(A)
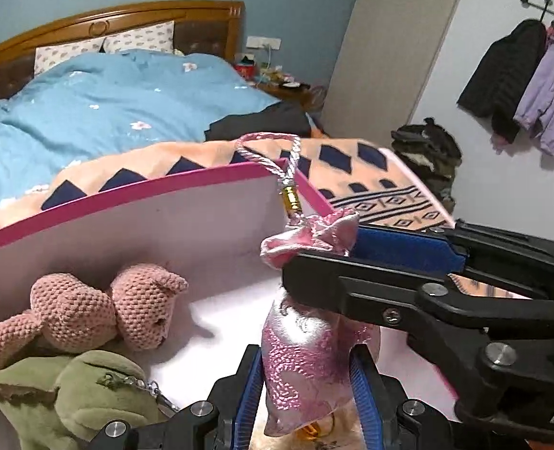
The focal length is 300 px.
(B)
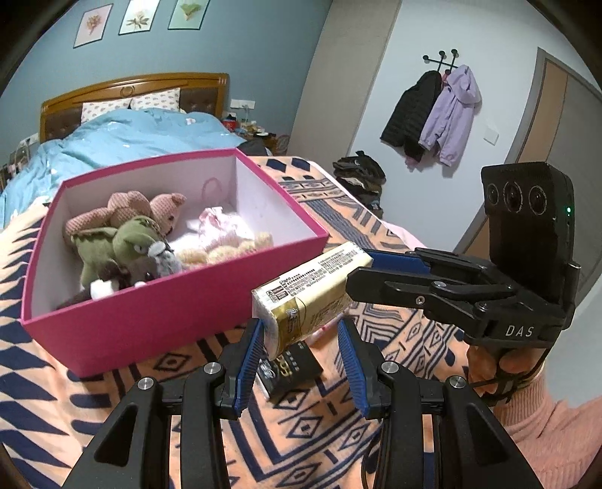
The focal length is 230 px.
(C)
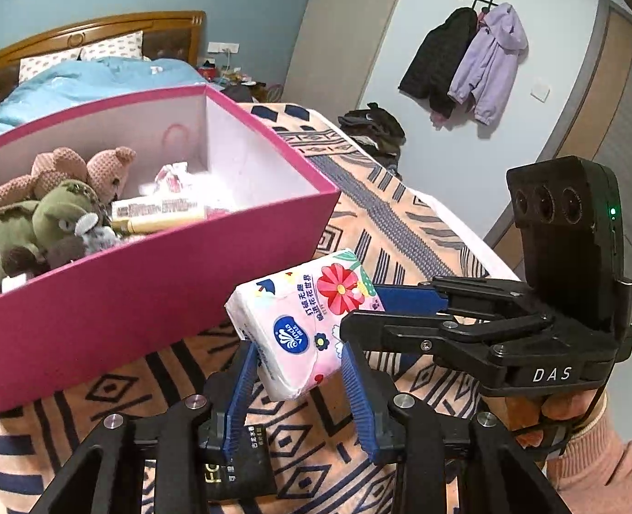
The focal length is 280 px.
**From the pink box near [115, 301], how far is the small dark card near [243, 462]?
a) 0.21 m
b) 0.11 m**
b

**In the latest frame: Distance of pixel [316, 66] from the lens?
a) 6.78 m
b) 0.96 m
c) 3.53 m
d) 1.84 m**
d

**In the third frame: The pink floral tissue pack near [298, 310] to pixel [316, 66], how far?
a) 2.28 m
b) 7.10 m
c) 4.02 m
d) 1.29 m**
a

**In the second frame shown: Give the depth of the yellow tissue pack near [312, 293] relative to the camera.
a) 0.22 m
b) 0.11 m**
b

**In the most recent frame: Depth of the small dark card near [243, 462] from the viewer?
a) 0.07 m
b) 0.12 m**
b

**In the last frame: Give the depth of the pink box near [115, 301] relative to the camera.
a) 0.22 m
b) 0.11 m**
b

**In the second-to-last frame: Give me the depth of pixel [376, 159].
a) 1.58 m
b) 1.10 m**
a

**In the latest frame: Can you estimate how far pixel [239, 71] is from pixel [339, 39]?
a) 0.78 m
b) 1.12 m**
a

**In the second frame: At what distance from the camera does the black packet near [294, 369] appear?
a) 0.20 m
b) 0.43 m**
a

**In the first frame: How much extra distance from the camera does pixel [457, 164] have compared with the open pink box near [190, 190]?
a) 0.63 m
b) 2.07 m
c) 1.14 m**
c

